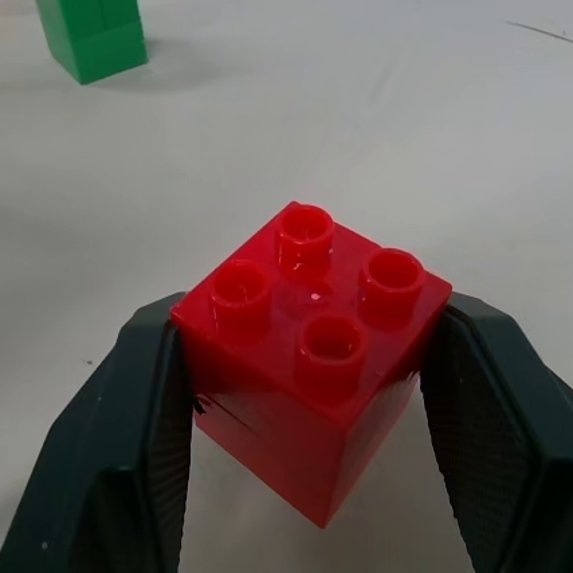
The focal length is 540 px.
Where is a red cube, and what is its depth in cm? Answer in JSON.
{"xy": [306, 332], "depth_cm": 7.2}
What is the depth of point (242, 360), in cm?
7.5
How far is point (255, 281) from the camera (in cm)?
8.0
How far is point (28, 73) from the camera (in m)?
0.221
